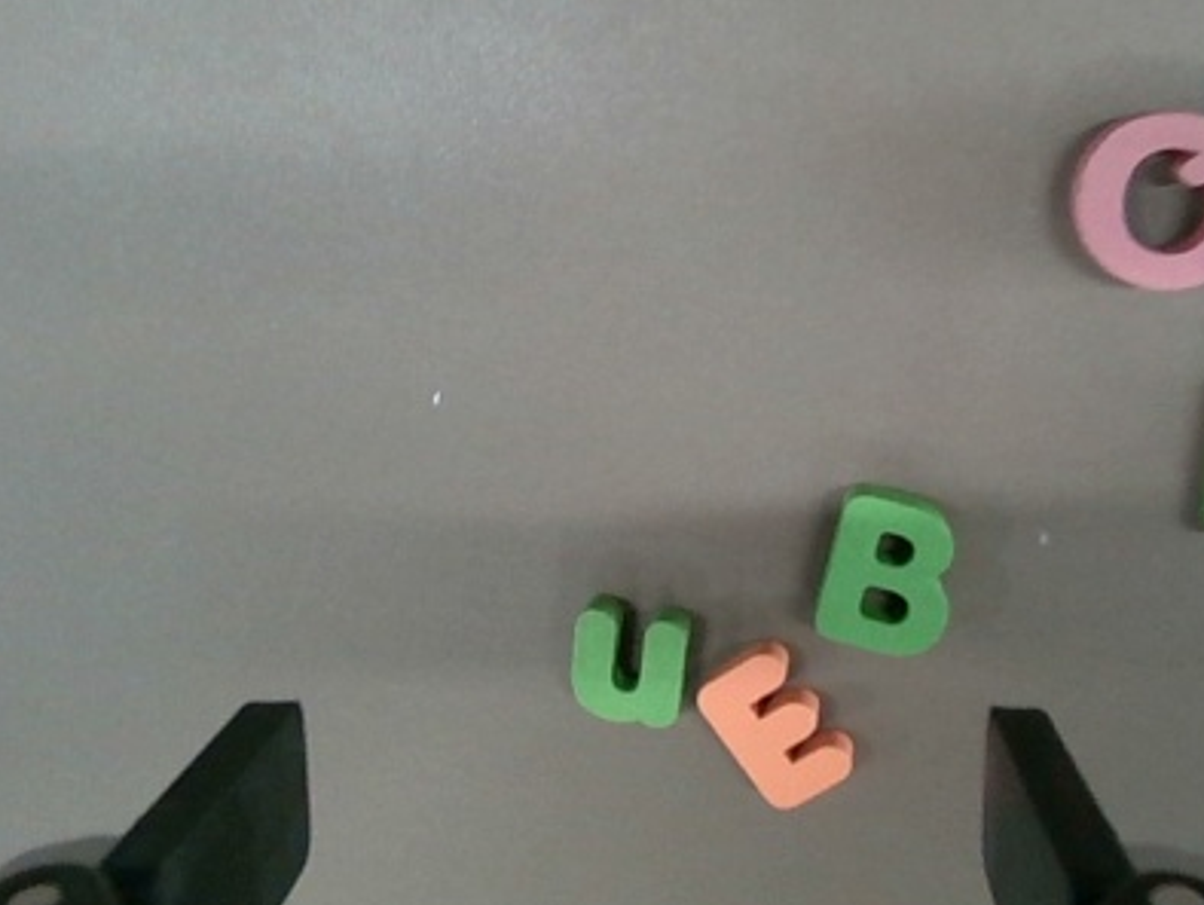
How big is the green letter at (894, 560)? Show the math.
Physical size ≈ 3.3 cm
Endpoints: (872, 650), (911, 496)
Size in pixels = √((911 - 872)² + (650 - 496)²) = 159 px
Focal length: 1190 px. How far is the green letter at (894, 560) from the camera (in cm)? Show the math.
Depth = focal length × physical size / size in pixels = 1190 × 3.3 / 159 = 24.7 cm
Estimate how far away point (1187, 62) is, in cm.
21.5
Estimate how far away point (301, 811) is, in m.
0.151
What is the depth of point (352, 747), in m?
0.265
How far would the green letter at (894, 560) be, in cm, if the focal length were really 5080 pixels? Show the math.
Depth = focal length × physical size / size in pixels = 5080 × 3.3 / 159 = 105.4 cm
